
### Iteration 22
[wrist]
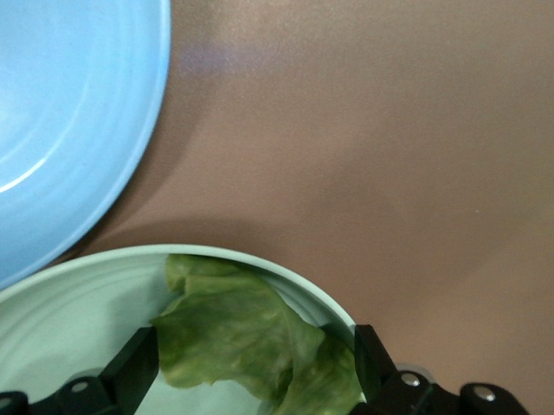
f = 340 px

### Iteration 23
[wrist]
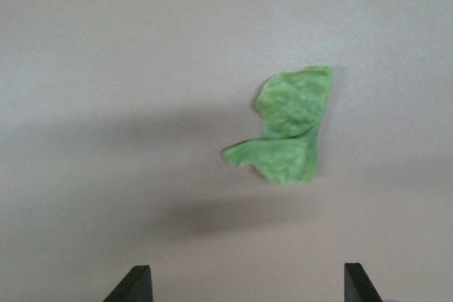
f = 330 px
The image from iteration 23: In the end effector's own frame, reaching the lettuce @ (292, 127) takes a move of 3 cm right, 6 cm up and 15 cm forward.
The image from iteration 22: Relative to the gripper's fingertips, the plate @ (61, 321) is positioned 8 cm left, 2 cm up and 2 cm back.
